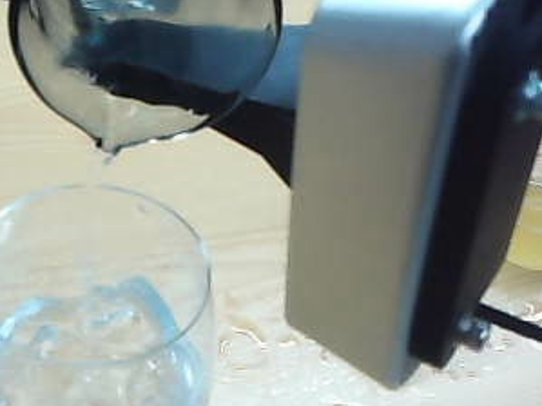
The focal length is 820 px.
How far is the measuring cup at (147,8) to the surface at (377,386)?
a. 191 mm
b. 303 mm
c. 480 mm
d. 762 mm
b.
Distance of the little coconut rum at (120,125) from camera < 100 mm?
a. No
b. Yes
a.
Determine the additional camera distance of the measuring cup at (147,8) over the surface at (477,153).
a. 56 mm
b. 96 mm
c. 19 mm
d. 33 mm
b.
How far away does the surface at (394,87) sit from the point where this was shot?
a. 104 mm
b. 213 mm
a.
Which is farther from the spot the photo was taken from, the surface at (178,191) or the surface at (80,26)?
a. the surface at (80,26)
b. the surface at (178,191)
b.
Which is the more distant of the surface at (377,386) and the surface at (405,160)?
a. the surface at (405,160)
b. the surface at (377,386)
b.
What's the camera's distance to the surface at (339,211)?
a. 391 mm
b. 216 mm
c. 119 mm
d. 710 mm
c.
